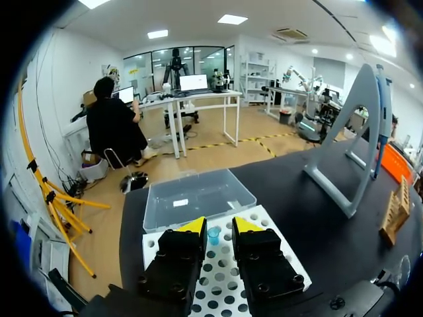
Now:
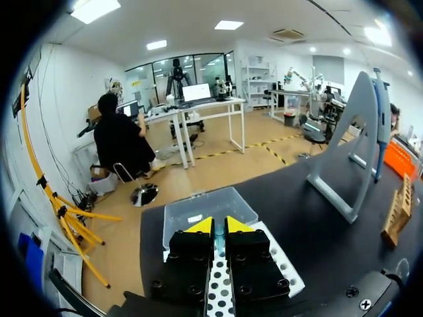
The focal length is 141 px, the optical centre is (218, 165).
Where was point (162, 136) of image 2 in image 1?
[155, 125]
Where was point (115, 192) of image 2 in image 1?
[105, 179]
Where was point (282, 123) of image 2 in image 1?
[277, 121]
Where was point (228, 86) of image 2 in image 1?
[226, 79]
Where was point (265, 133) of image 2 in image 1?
[259, 129]
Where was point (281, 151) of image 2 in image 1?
[274, 147]
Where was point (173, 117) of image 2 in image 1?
[168, 105]
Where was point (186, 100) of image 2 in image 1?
[182, 89]
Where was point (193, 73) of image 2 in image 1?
[192, 65]
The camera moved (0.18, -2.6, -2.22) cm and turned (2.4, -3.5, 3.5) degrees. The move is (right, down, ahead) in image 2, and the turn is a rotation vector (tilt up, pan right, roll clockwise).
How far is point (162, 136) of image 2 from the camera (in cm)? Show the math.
Same point in image 1: (155, 125)
Lens distortion: too large to triangulate
Depth ≈ 299.9 cm
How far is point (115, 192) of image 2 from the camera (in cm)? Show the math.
Same point in image 1: (105, 179)
Lens distortion: too large to triangulate
Depth ≈ 146.5 cm
